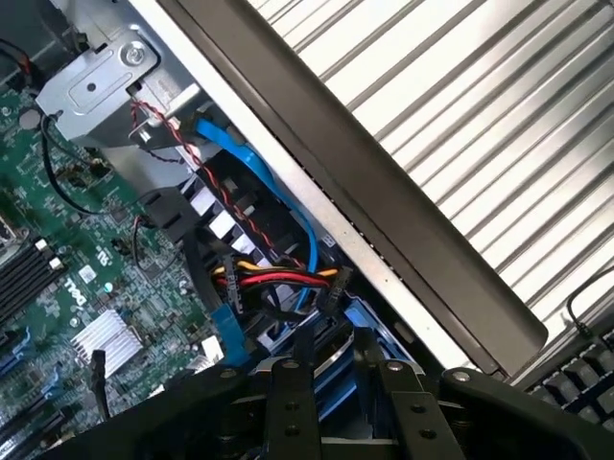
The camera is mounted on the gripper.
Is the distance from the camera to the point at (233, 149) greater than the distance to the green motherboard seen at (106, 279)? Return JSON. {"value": false}
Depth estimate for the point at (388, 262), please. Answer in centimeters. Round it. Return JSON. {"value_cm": 17}
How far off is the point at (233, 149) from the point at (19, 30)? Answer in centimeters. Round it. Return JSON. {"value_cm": 26}
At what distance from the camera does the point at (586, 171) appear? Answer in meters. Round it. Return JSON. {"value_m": 0.35}
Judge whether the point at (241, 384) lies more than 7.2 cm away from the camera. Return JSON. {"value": true}
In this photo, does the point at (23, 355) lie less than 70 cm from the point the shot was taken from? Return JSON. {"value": true}
